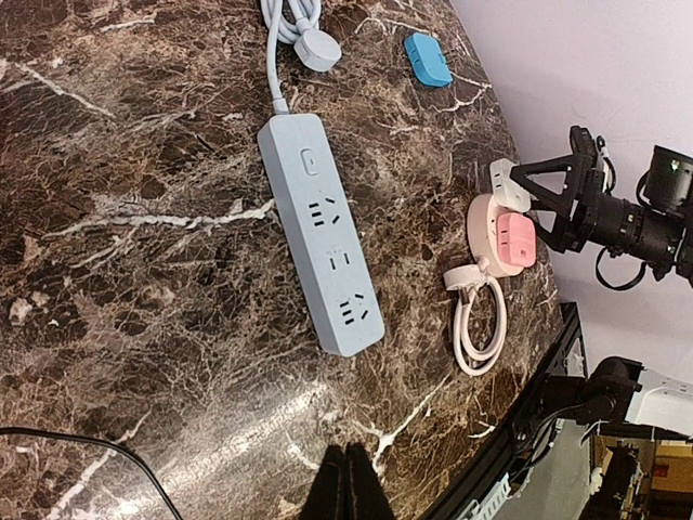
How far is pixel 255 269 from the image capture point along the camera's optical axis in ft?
0.81

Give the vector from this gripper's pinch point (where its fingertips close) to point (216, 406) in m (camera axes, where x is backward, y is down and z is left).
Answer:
(-0.126, 0.040, 0.081)

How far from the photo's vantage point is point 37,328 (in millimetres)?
161

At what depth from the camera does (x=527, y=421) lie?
0.42 meters

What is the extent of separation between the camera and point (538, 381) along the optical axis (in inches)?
17.96

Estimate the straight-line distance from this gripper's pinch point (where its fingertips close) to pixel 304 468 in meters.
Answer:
0.19

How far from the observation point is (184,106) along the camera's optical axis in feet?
0.74

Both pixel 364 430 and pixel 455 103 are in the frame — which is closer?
pixel 364 430

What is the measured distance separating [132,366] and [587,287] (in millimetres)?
692

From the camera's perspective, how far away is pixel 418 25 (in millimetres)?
405

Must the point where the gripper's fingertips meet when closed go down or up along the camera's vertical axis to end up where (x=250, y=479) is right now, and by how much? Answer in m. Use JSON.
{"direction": "down", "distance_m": 0.097}

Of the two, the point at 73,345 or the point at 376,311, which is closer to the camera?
the point at 73,345

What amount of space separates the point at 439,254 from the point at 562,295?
419mm

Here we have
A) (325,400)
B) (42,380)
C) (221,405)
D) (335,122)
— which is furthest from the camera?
(335,122)

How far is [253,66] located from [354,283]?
7.34 inches

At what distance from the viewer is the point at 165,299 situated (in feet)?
0.69

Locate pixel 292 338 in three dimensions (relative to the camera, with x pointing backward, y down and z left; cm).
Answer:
(-25.8, 5.5, 3.1)

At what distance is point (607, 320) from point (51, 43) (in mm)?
844

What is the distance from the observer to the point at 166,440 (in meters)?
0.20

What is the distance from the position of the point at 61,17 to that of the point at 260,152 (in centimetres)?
18.9

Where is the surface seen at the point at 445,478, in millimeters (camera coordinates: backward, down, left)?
(-337, 230, -115)

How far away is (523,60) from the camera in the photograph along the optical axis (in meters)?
0.50

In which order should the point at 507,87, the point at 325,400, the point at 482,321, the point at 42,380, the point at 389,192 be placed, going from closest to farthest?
the point at 42,380
the point at 325,400
the point at 389,192
the point at 482,321
the point at 507,87

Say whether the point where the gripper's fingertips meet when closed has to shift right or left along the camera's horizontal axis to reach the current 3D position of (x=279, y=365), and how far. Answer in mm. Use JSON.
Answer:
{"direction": "left", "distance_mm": 42}

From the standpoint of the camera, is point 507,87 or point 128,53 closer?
point 128,53

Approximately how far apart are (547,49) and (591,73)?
82 millimetres

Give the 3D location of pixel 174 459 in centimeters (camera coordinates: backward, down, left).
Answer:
(-19.7, 12.6, 10.3)
